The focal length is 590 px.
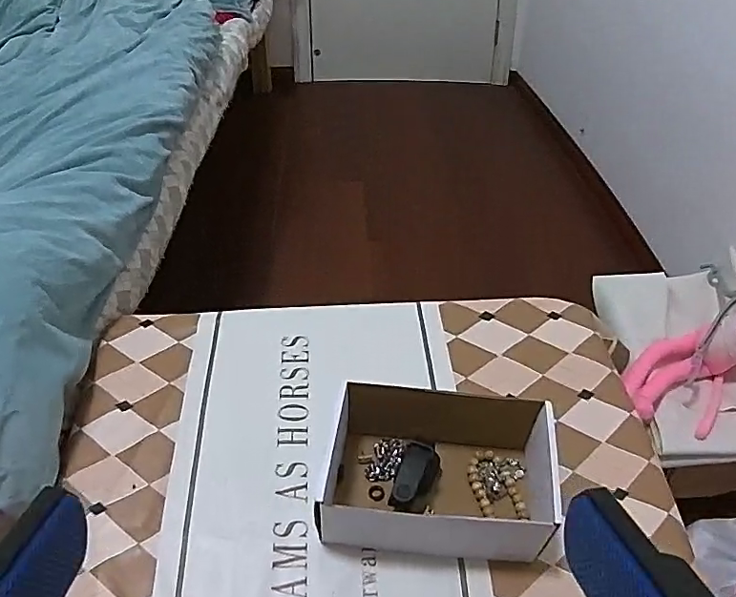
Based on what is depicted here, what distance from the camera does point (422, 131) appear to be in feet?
6.777

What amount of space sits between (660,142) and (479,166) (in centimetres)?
67.5

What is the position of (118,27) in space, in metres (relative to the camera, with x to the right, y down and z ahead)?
(-0.563, -0.639, 1.166)

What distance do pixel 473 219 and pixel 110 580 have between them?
1.404 meters

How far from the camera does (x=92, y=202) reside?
24.73 inches

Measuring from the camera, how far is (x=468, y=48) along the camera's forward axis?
2340 mm

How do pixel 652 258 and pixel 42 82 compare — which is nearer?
pixel 42 82

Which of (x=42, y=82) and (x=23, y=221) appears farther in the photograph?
(x=42, y=82)

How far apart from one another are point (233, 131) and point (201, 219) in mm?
586

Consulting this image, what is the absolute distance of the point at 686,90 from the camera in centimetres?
114.7

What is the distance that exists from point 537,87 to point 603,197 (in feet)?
2.381

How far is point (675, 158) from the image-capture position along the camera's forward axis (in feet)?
4.071

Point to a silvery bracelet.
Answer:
(382,458)

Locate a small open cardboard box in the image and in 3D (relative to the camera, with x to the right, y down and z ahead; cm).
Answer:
[542, 447], at (14.5, 12.1, 45.6)

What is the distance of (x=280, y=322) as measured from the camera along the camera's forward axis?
2.091ft

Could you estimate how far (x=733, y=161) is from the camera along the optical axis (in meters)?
1.007

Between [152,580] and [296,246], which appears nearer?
[152,580]

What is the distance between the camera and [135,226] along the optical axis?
705mm

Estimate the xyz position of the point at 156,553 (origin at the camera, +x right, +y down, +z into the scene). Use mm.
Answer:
(-170, 208, 423)

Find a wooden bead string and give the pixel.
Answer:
(497, 483)
